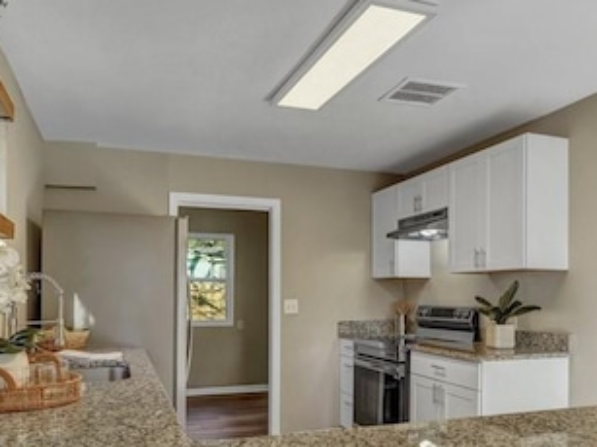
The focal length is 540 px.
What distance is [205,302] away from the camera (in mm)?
6992

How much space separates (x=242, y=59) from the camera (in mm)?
2588

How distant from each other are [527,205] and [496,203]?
254 mm

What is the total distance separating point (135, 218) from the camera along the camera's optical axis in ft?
10.9

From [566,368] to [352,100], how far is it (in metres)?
1.95

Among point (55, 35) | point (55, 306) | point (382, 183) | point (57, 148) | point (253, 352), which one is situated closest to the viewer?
point (55, 35)

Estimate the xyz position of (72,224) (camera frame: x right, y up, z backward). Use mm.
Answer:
(-1273, -27, -3169)

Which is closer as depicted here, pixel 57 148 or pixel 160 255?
pixel 160 255

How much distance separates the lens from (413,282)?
4621 mm

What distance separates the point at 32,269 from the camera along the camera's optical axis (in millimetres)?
3410

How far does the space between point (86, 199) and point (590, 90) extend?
3.31 meters

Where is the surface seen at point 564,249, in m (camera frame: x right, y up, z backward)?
(1.54, -0.16, -3.02)

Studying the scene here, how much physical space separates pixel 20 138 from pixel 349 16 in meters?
1.85

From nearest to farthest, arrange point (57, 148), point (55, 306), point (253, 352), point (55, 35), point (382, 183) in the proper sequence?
1. point (55, 35)
2. point (55, 306)
3. point (57, 148)
4. point (382, 183)
5. point (253, 352)

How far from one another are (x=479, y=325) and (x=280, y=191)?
74.6 inches

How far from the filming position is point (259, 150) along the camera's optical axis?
4143 millimetres

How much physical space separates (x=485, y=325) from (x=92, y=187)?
295 cm

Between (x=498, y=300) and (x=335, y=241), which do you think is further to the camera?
(x=335, y=241)

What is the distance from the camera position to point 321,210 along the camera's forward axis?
4585mm

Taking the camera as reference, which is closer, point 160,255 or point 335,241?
point 160,255

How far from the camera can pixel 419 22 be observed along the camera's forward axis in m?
2.13

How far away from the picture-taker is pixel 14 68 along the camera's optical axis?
274 centimetres

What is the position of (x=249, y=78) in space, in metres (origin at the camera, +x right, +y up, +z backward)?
(-0.23, 0.69, -2.81)
